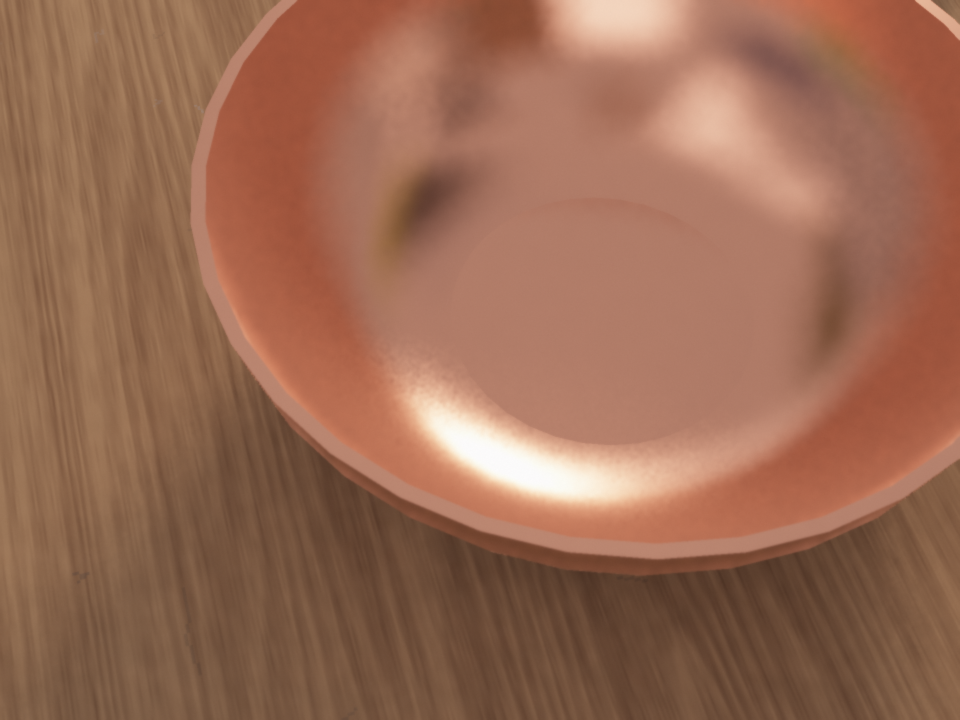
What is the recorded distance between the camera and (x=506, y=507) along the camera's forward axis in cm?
30.2

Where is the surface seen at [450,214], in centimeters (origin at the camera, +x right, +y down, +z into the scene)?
(-0.7, -3.6, 35.8)

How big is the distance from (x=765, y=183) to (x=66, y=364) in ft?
0.578

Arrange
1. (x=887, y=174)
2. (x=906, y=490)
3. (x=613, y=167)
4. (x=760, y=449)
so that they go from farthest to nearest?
(x=613, y=167) > (x=887, y=174) > (x=760, y=449) > (x=906, y=490)

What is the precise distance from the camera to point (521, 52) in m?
0.366

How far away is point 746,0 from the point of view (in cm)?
35.7

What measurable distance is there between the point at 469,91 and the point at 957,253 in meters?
0.125

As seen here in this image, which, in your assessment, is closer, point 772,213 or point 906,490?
point 906,490

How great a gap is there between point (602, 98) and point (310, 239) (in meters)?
0.089

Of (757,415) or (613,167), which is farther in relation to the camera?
(613,167)

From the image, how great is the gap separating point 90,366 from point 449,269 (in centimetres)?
8.8

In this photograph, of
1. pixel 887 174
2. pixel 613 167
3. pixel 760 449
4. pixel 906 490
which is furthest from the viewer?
pixel 613 167

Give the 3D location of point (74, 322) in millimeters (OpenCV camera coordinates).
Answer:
(-97, -9, 345)

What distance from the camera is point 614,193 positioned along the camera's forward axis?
364 millimetres

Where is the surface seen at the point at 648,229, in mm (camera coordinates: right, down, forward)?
(42, -33, 359)

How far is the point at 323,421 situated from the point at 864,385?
12.1cm

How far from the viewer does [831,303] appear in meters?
0.341

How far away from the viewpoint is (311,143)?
339 mm

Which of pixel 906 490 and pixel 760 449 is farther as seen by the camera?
pixel 760 449

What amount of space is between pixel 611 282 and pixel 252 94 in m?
0.096

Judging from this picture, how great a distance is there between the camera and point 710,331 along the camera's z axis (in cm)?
34.2

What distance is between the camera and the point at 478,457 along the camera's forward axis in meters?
0.318

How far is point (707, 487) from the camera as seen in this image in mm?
313
